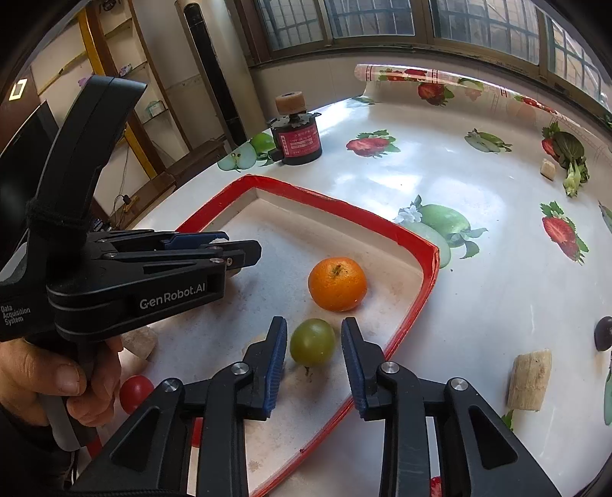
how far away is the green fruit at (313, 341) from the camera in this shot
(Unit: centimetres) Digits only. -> 11.4
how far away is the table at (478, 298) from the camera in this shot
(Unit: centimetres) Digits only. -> 13.3
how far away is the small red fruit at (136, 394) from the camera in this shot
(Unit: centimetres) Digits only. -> 10.9
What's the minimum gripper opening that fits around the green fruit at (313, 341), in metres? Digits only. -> 0.025
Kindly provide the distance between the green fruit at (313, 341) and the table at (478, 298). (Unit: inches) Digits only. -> 4.6
